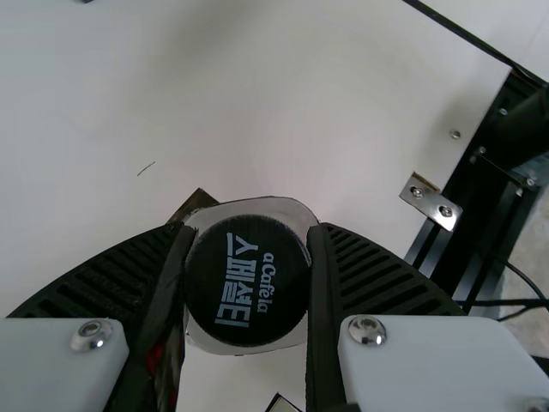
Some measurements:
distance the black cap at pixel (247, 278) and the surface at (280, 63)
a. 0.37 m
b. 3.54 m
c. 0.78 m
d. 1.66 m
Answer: a.
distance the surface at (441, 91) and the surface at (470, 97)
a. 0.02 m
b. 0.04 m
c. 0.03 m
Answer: b.
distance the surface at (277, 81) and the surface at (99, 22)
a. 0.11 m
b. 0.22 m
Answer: b.
